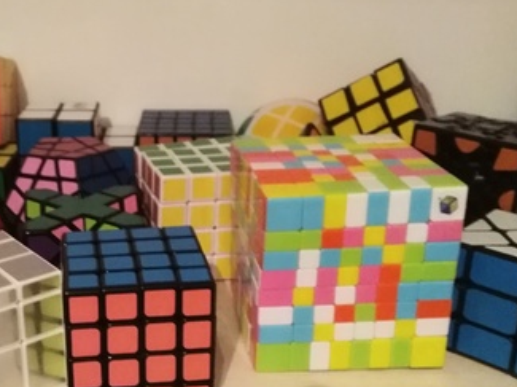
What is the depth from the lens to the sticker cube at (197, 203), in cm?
47.5
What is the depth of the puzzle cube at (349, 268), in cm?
38.0
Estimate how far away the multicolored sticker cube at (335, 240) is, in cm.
38.0
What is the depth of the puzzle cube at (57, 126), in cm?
53.3
